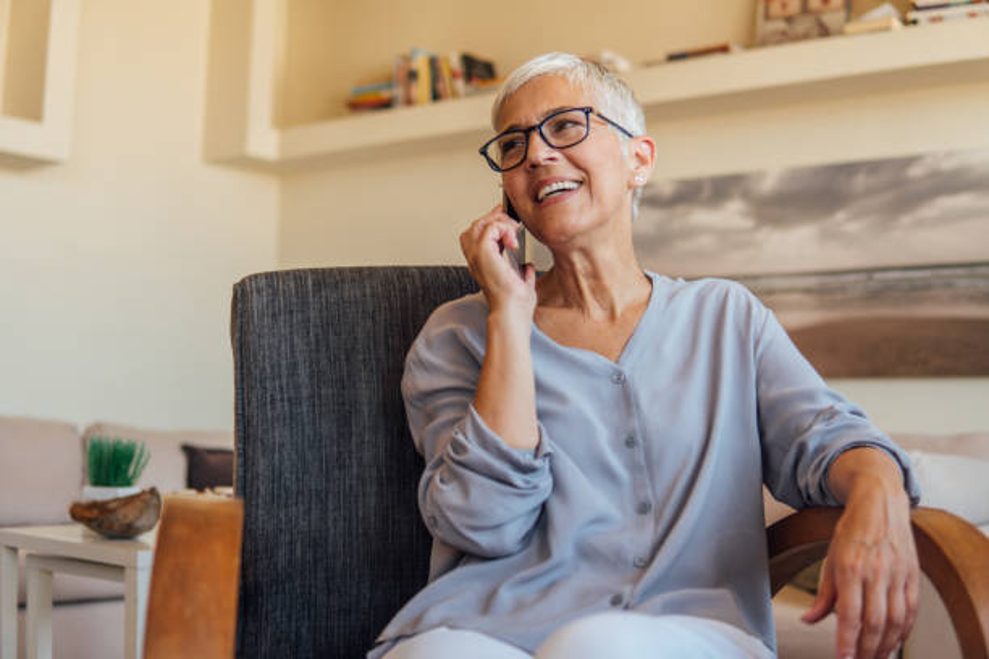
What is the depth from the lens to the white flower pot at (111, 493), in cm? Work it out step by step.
Edges: (81, 490), (140, 490)
Actual size parallel to the image plane ≈ 15.7 cm
Size in the image = 140 - 81 = 59 px
Focal length ≈ 1070 px
Depth = focal length × actual size / size in the image = 1070 × 15.7 / 59 = 284.7 cm
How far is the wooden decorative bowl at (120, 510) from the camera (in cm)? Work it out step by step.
Edges: (71, 519), (162, 501)
Actual size parallel to the image plane ≈ 22.6 cm
Size in the image = √((162 - 71)² + (519 - 501)²) = 93 px
Depth = focal length × actual size / size in the image = 1070 × 22.6 / 93 = 260.0 cm
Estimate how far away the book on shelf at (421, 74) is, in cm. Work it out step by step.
Edges: (422, 51), (422, 104)
Actual size parallel to the image plane ≈ 24.4 cm
Size in the image = 104 - 51 = 53 px
Depth = focal length × actual size / size in the image = 1070 × 24.4 / 53 = 492.6 cm
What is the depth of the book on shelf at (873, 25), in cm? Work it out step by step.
Edges: (843, 29), (902, 22)
Actual size parallel to the image plane ≈ 21.0 cm
Size in the image = √((902 - 843)² + (29 - 22)²) = 59 px
Depth = focal length × actual size / size in the image = 1070 × 21.0 / 59 = 380.8 cm
